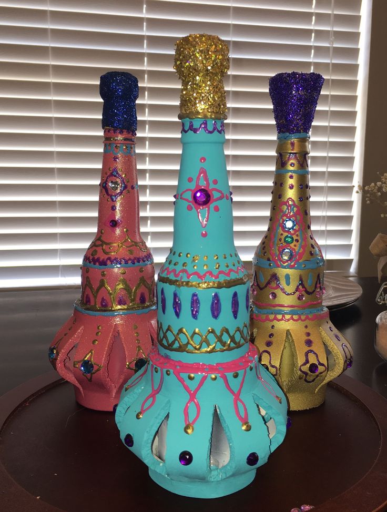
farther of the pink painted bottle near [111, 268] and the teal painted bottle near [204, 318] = the pink painted bottle
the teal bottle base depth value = 52 centimetres
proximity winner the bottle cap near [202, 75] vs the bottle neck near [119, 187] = the bottle cap
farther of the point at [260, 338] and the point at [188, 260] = the point at [260, 338]
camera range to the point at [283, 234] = 62 centimetres
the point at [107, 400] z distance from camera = 63 centimetres
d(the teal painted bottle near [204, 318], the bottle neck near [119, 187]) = 16 centimetres
